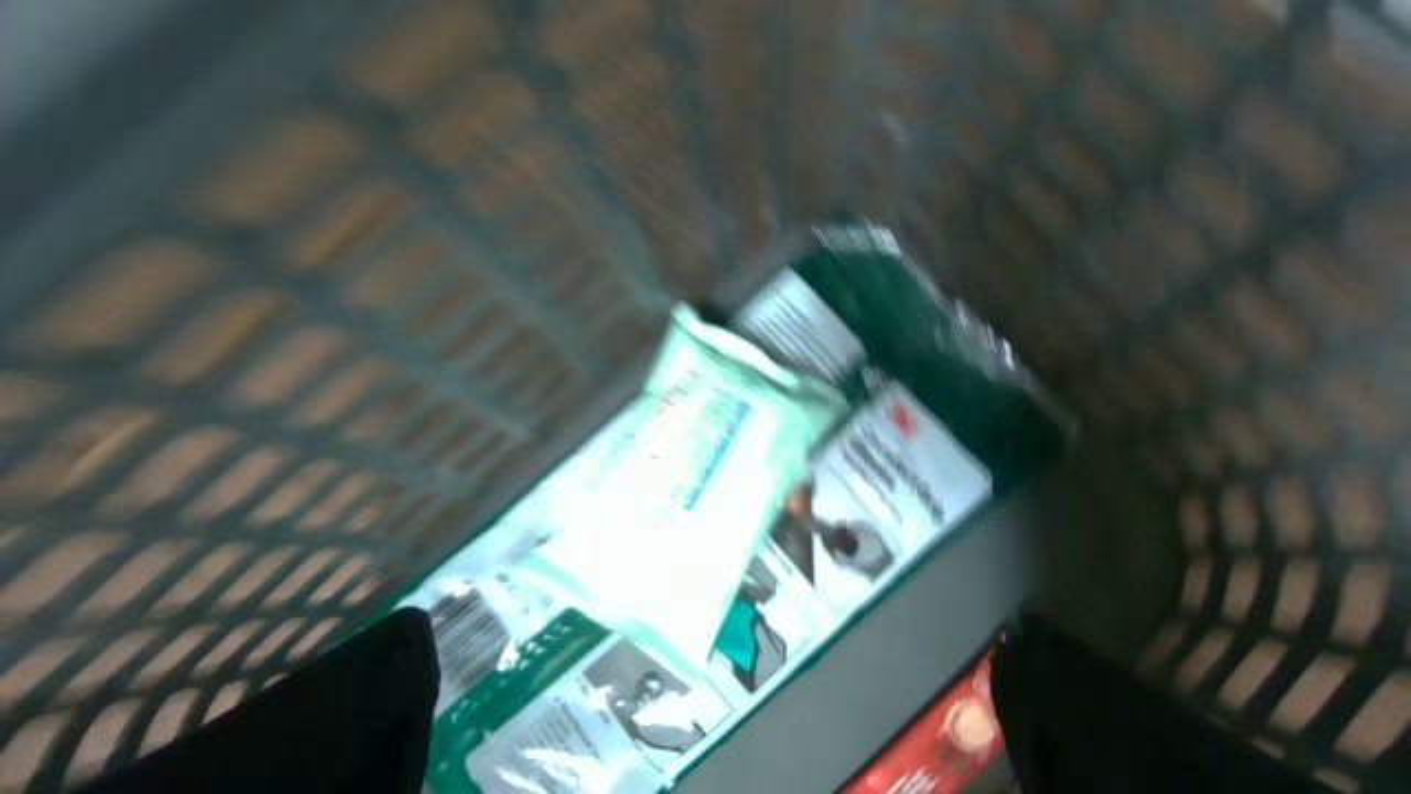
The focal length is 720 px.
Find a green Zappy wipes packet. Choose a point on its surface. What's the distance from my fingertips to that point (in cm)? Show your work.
Where the fingertips would meet: pixel (704, 651), depth ≈ 9.5 cm
Green Zappy wipes packet: pixel (644, 561), depth ≈ 29.0 cm
Forward = object depth - fingertip depth = 29.0 - 9.5 = 19.5 cm
Right of the fingertips ≈ -2.6 cm
Down from the fingertips ≈ 3.2 cm
Total distance = √(forward² + right² + down²) = √(19.5² + (-2.6)² + 3.2²) = 19.9 cm
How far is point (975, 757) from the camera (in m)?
0.28
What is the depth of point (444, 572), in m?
0.31
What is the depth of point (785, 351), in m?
0.32
